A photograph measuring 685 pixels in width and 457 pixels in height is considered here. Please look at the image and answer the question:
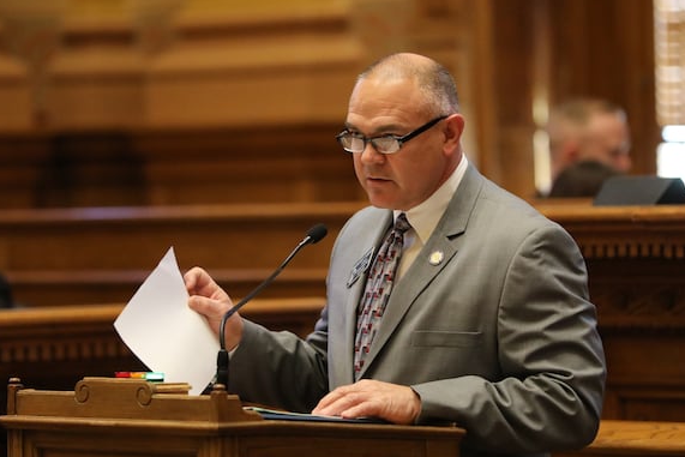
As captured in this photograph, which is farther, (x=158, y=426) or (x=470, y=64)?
(x=470, y=64)

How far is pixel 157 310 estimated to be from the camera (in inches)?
237

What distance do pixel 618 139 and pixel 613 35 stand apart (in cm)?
588

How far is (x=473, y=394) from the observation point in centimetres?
557

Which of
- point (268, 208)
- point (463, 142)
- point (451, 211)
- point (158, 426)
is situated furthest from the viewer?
point (463, 142)

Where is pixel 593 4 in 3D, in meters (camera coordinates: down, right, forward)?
(-1.64, 1.83, 21.03)

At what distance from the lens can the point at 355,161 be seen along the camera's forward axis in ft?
20.0

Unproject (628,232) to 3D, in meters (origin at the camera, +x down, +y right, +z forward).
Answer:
(0.01, 0.78, 7.82)

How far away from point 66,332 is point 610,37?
12.1m

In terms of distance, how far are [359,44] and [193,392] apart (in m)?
9.58

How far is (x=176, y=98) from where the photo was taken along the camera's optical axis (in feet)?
53.1

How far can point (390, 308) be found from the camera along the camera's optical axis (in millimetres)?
6043

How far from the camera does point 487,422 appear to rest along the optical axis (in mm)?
5546

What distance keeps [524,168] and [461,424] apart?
16572 mm

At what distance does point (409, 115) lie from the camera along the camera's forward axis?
235 inches

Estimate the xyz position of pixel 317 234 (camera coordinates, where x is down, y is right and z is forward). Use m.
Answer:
(0.01, -0.05, 6.09)

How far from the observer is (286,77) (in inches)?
616

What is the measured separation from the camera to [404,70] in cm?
600

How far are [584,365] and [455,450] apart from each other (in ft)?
1.54

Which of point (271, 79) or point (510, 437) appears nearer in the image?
point (510, 437)

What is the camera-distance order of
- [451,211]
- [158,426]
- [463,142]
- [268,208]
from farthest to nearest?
[463,142]
[268,208]
[451,211]
[158,426]

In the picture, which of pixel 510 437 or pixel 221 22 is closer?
pixel 510 437

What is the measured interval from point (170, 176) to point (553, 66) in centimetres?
694
